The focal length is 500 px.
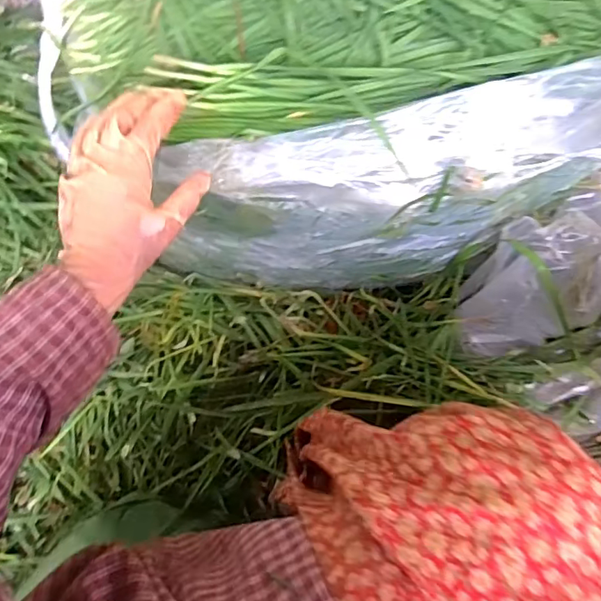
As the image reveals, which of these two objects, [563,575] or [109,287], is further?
[109,287]

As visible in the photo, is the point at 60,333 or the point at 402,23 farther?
the point at 402,23

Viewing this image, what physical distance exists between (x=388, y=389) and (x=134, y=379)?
1.102 ft

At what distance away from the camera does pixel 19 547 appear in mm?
713

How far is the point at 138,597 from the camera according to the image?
36.4 cm

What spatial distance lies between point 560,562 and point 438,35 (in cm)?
41.4

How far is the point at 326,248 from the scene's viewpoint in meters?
0.590

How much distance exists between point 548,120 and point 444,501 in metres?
0.322

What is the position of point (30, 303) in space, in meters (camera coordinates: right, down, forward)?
(-0.172, 0.000, 0.320)

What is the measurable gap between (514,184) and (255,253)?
0.302 m

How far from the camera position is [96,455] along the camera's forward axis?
720mm

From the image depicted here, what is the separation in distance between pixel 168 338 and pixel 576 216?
51.5cm

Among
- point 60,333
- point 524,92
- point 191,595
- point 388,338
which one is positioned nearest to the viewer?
point 60,333

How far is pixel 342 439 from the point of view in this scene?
18.40 inches

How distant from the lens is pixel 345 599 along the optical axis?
0.317 metres

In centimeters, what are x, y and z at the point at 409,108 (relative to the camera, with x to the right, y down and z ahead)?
(9.2, -16.3, 40.7)

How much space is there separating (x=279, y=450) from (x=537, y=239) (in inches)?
16.08

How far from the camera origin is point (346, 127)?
1.358 feet

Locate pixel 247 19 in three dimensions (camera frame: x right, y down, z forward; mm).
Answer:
(-48, -257, 432)

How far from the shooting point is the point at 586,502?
11.64 inches

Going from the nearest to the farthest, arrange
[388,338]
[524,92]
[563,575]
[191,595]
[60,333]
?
[563,575] < [60,333] < [191,595] < [524,92] < [388,338]

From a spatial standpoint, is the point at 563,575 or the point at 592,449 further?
the point at 592,449

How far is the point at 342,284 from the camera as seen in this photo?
69.4 cm
